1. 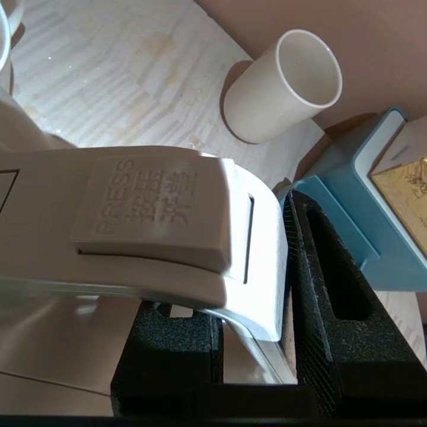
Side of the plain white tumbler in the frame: right.
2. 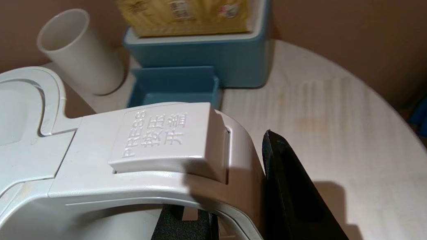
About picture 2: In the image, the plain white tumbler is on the left.
